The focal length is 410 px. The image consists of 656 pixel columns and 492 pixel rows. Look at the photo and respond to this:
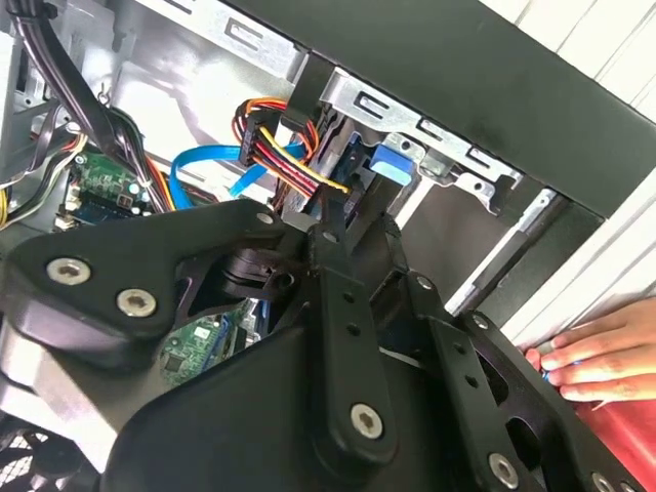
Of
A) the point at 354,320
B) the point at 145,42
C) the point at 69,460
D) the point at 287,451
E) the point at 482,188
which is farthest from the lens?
the point at 69,460

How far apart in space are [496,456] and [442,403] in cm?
1.5

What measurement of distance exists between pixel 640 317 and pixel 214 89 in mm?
436

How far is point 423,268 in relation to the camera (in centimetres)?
26.5

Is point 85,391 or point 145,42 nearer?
point 85,391

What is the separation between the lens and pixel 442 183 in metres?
0.168

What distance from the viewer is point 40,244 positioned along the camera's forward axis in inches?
2.76

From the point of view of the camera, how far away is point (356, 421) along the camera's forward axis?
64mm

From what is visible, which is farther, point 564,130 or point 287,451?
point 564,130

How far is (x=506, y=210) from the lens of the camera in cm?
16.2

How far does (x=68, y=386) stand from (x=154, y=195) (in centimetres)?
21.2

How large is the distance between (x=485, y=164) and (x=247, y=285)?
0.100m

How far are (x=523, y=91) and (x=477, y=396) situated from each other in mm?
103

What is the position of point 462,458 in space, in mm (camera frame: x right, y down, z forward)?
(23, 37, 69)

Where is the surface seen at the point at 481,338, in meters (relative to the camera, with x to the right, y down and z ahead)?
(0.044, 0.027, 0.115)

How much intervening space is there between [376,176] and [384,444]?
0.123 metres

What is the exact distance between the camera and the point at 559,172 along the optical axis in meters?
0.149

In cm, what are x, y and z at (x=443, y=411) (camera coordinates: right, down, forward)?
(2.3, 3.4, 8.0)

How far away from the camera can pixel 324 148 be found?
0.591 ft

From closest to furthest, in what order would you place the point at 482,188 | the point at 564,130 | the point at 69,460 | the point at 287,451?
the point at 287,451 < the point at 564,130 < the point at 482,188 < the point at 69,460

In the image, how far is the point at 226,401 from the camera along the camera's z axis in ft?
0.215

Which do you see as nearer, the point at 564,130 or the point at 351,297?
the point at 351,297

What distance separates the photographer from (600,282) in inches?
15.67
